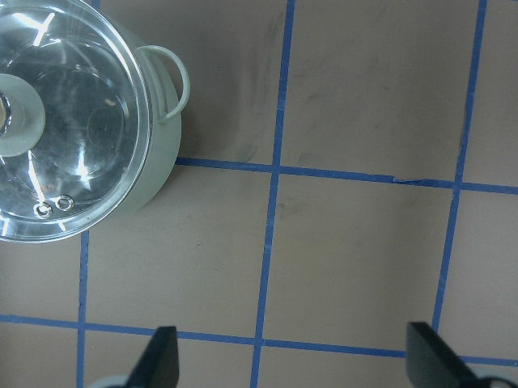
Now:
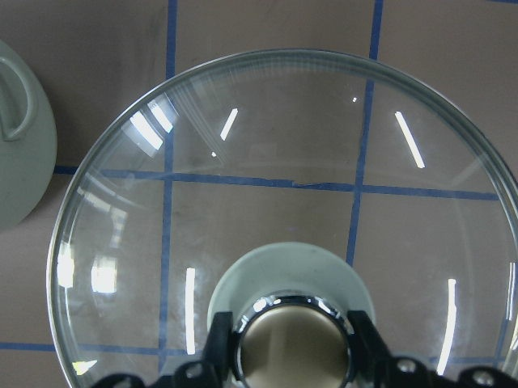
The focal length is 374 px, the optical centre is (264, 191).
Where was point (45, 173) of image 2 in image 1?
[173, 160]
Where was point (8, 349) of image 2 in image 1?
[112, 332]
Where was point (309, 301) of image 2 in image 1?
moved
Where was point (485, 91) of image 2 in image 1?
out of view
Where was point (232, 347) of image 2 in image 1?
moved
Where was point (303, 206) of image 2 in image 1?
[404, 201]
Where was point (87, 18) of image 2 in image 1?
[212, 22]
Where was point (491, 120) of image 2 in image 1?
out of view
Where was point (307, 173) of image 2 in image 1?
[410, 168]
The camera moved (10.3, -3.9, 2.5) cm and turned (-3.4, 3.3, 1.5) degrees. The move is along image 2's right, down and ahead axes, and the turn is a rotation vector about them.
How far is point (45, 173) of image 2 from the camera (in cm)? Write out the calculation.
Match in image 1: (173, 160)
Lens distortion: small
Without the rotation = (173, 160) rotated by (3.4, -3.3, -1.5) degrees = (148, 140)
Disparity in x = 148 - 45 = 103 px
Pixels from centre = 148 - 264 = -116 px
Depth = (focal length * move right - pixels from centre * move ahead) / disparity = (374 * 10.3 - (-116) * 2.5) / 103 = (3852.2 - (-290)) / 103 = 4142.2 / 103 = 40.2 cm
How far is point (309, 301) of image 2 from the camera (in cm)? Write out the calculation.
Match in image 1: it moved, so can't triangulate
Depth by eye ≈ 13.4 cm
